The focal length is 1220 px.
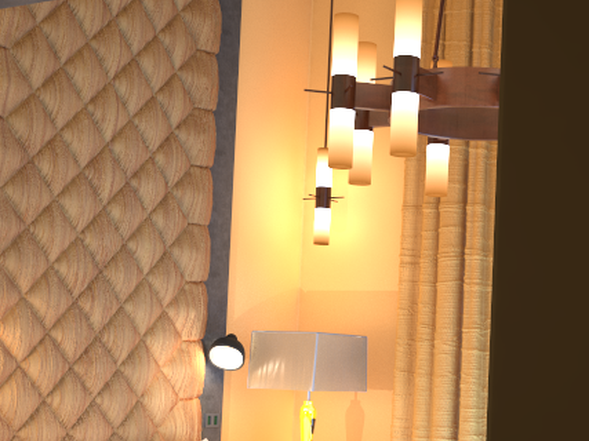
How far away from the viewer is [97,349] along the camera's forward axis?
5.65 m

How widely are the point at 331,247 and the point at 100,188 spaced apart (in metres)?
1.69

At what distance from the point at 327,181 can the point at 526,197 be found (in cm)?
578

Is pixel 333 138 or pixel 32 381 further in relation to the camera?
pixel 32 381

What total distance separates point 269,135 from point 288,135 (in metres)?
0.18

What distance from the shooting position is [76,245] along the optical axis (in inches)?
220

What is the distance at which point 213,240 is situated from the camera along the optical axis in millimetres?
6384

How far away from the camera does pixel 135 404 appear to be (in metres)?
5.86

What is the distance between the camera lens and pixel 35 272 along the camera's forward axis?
17.6ft

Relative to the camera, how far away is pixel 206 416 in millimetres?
6275

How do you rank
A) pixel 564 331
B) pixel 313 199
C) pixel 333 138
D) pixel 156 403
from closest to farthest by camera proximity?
pixel 564 331 < pixel 333 138 < pixel 156 403 < pixel 313 199

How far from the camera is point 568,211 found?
98cm

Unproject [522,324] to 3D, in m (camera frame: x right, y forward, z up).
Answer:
(0.19, 0.99, -0.09)

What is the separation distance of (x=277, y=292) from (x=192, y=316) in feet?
2.83

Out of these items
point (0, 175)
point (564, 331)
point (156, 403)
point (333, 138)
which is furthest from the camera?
point (156, 403)

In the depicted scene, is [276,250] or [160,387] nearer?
[160,387]

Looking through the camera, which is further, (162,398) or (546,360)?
(162,398)

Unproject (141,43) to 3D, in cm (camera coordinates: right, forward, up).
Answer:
(-71, 596, 83)

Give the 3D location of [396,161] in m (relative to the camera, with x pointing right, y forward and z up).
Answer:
(0.57, 6.78, 0.32)

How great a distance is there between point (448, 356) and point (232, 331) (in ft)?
3.88

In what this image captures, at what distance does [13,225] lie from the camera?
5.28m

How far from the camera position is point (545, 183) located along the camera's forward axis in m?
0.99

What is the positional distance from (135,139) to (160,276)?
661 millimetres
